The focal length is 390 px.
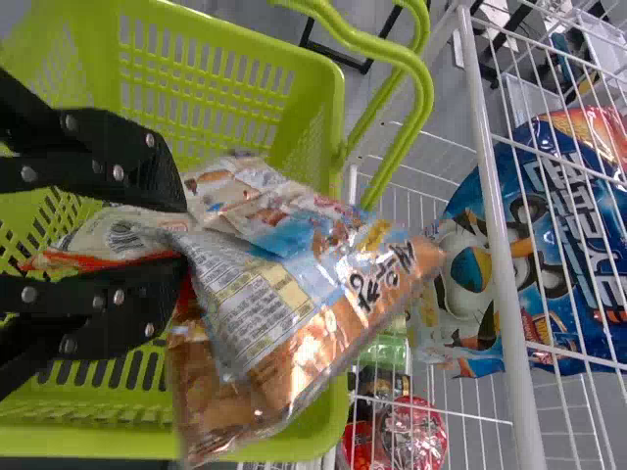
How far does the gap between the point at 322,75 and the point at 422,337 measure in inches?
12.70

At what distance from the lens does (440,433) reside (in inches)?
19.96

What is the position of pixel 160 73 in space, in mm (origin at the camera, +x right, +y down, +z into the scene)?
(-156, -158, 380)

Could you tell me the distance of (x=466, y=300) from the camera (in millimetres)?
425

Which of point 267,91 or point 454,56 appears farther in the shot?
point 454,56

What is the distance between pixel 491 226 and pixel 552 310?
0.546ft

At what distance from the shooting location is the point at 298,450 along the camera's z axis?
213mm

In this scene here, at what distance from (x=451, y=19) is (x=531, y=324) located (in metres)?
0.314

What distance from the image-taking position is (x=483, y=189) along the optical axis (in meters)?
0.266

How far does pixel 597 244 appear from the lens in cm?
34.7

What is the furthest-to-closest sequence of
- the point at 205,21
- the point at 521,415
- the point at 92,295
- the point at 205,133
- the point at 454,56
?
1. the point at 454,56
2. the point at 205,133
3. the point at 205,21
4. the point at 521,415
5. the point at 92,295

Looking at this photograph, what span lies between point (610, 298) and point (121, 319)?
1.232 ft

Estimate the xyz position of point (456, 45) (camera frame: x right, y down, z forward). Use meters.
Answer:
(0.828, -1.128, 2.300)

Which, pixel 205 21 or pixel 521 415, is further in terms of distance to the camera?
pixel 205 21

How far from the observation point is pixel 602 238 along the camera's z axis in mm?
347

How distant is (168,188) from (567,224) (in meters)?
0.368

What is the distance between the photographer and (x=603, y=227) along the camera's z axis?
0.350m

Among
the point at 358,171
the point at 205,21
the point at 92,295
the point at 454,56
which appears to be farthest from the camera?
the point at 454,56

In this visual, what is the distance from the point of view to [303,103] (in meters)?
0.396

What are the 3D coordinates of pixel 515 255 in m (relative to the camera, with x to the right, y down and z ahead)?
(0.204, 0.023, 0.397)

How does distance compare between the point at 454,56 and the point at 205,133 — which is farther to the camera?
the point at 454,56

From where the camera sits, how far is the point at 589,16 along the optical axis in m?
1.848

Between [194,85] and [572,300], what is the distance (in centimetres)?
40.6
